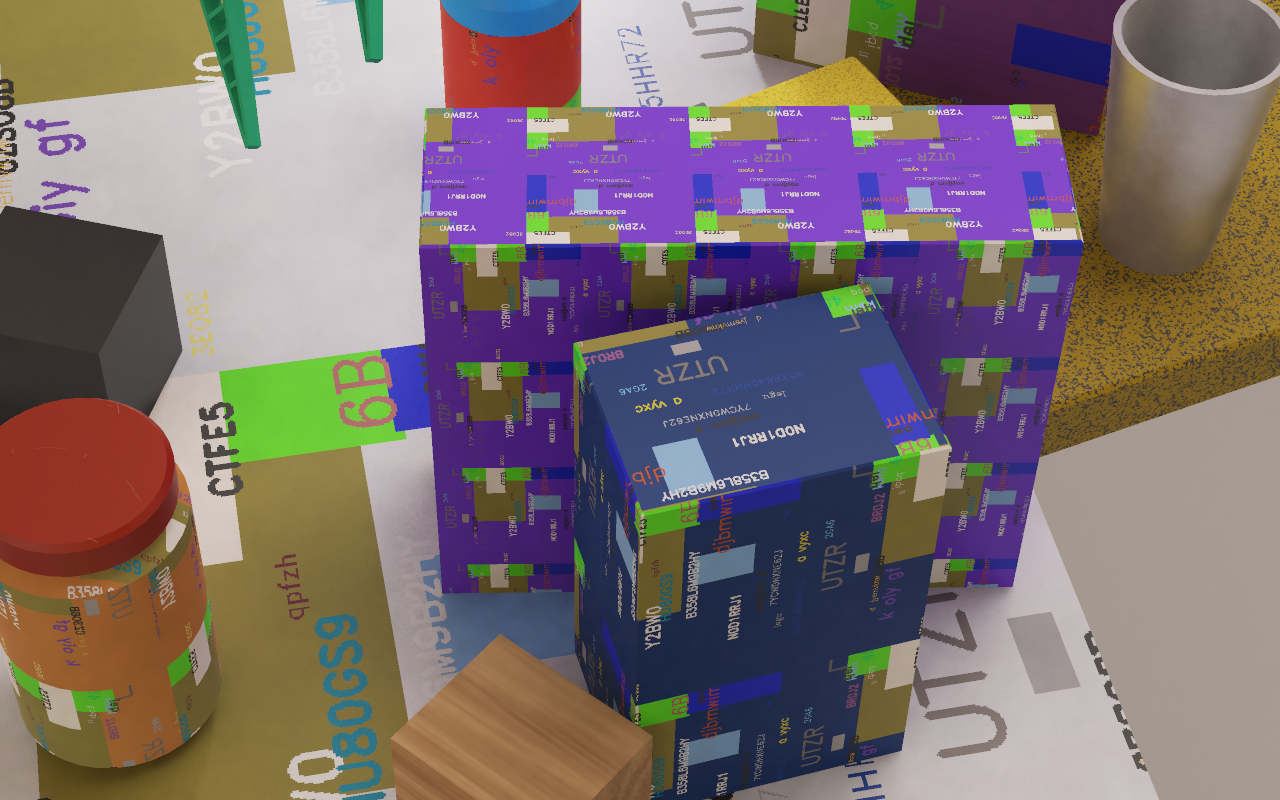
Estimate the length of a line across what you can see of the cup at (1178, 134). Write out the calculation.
True size ≈ 5.6 cm
Opposite edges: (1105, 129), (1256, 141)
Size in pixels = √((1256 - 1105)² + (141 - 129)²) = 151 px
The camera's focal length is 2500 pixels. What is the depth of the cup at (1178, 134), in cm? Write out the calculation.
Depth = focal length · true size / size in pixels = 2500 · 5.6 / 151 = 92.7 cm
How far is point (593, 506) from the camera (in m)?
0.76
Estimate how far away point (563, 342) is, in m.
0.77
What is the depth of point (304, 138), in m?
1.02
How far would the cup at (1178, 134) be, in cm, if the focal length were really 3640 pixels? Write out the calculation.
Depth = focal length · true size / size in pixels = 3640 · 5.6 / 151 = 135.0 cm
